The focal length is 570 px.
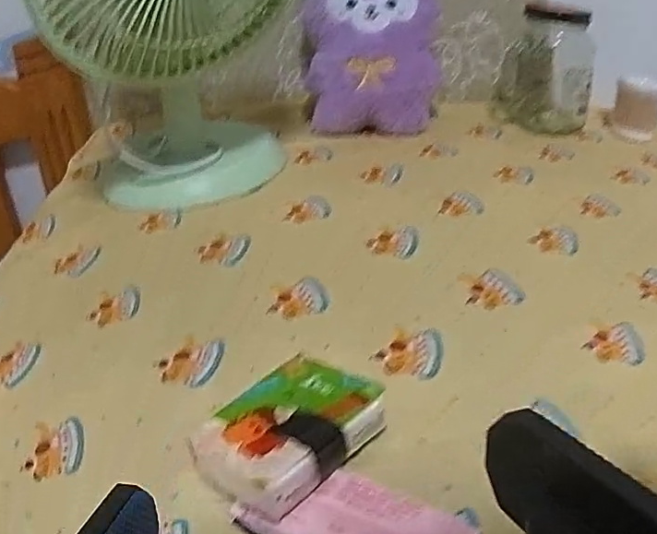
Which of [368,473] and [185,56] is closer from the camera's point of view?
[368,473]

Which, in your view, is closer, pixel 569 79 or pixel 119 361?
pixel 119 361

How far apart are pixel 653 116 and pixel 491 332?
43.5 cm

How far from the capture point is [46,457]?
246 mm

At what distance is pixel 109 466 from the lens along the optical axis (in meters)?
0.241

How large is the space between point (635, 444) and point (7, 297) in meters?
0.407

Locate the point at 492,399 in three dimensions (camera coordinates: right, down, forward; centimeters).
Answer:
(8.0, 6.4, 26.4)

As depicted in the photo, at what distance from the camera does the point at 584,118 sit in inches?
22.78

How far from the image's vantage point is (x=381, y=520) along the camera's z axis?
0.659 ft

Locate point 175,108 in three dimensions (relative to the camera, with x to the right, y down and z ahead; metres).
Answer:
(-0.136, -0.142, 0.479)

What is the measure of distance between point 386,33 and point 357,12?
3.7 centimetres

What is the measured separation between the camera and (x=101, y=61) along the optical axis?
13.71 inches

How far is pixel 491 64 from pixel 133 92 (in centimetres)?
43.5

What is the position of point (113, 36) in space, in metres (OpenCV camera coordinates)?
(-0.143, -0.155, 0.337)

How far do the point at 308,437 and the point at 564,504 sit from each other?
6.09 inches

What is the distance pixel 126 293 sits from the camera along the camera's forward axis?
0.359m

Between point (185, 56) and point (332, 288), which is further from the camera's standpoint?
point (185, 56)

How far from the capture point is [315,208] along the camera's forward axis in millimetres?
443

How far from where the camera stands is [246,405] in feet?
0.780

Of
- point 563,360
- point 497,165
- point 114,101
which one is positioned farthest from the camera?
point 114,101

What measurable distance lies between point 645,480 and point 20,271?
0.431 meters

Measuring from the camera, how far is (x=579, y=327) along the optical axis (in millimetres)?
305

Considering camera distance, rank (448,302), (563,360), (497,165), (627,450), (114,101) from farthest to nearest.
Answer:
(114,101) > (497,165) > (448,302) > (563,360) > (627,450)
